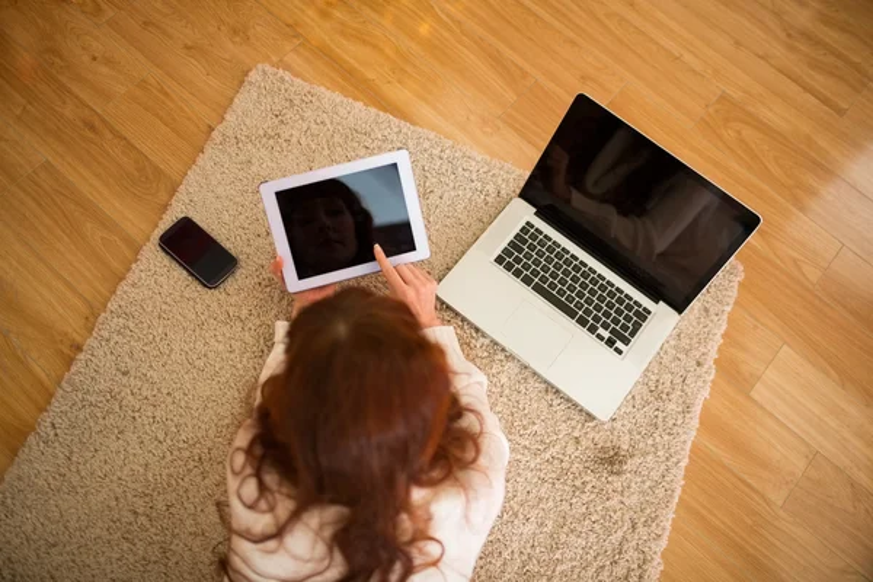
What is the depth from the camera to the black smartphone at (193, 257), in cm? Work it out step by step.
Edges: (168, 227), (227, 278)
True span across the view ≈ 15.4 cm
Span in the image = sqrt((227 - 168)^2 + (278 - 227)^2) = 78 px
Focal length ≈ 620 px
Depth = focal length * true span / span in the image = 620 * 15.4 / 78 = 122.4 cm
